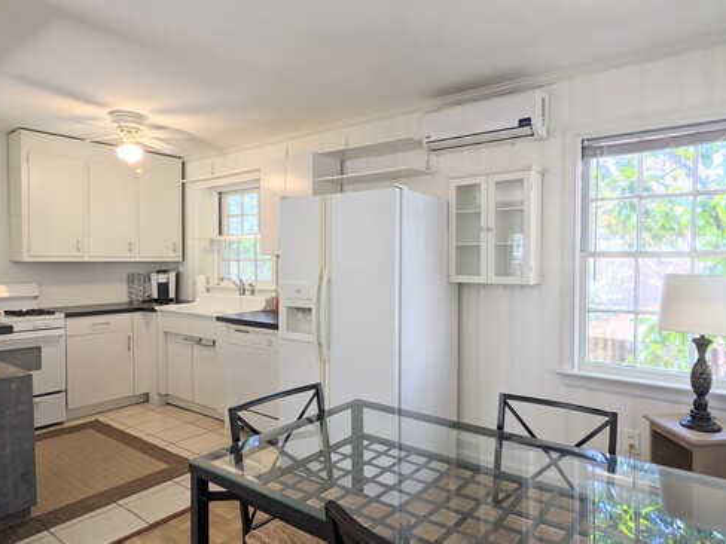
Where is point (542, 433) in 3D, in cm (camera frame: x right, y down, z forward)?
(108, 97, 280)

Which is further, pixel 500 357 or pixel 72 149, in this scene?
pixel 72 149

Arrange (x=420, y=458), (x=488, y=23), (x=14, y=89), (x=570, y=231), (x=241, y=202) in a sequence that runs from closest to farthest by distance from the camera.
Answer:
(x=420, y=458), (x=488, y=23), (x=570, y=231), (x=14, y=89), (x=241, y=202)

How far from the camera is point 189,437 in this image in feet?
12.1

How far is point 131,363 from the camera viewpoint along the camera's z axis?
14.7 ft

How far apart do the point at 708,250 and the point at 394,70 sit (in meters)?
1.94

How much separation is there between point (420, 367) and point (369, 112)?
6.20ft

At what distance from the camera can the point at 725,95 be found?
7.16 feet

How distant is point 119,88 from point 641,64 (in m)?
3.09

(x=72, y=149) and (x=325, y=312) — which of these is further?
(x=72, y=149)

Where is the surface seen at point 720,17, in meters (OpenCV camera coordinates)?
(1.59, -1.14, 2.02)

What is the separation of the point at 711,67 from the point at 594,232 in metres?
0.97

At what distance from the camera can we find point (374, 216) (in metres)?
2.76

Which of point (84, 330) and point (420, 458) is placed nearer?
point (420, 458)

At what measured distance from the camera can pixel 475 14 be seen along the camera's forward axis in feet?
6.88

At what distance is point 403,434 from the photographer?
1840mm

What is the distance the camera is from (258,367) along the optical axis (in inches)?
143

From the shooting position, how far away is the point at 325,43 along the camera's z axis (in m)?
2.45

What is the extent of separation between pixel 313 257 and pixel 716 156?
7.49 feet

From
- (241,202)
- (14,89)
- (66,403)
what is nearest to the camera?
(14,89)

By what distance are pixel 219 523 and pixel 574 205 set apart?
2.58m

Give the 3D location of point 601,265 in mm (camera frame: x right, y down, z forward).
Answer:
(1380, -38, 2661)

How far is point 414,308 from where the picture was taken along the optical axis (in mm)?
2795
